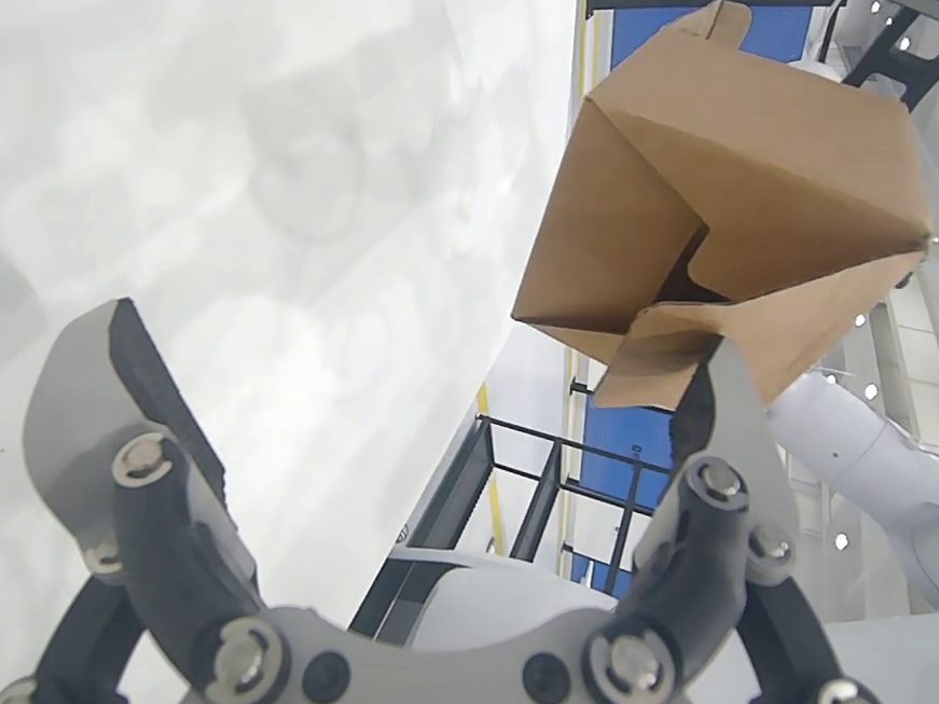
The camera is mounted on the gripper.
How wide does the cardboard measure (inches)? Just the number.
4.4
